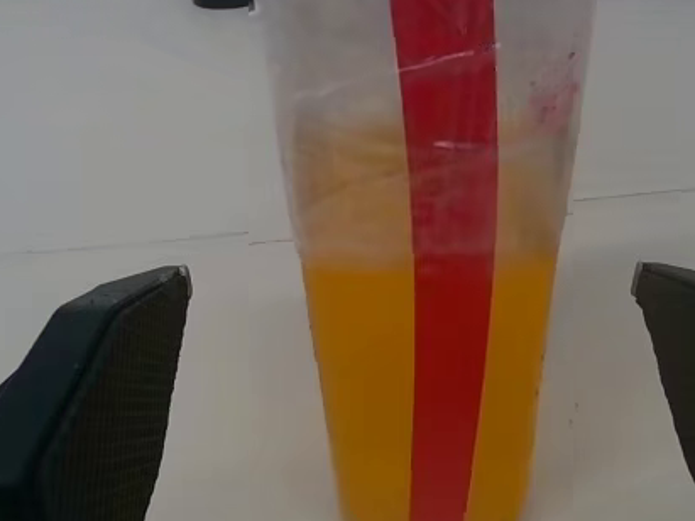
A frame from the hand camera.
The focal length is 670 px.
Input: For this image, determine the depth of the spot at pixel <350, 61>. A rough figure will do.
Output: That's 0.09 m.
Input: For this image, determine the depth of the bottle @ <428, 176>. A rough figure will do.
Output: That's 0.10 m.
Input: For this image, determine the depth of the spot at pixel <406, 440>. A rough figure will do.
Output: That's 0.13 m.
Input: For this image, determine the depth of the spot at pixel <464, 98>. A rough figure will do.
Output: That's 0.09 m.
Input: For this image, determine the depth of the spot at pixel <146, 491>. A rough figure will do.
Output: That's 0.08 m.
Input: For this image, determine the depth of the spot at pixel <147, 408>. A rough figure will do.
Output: That's 0.08 m.
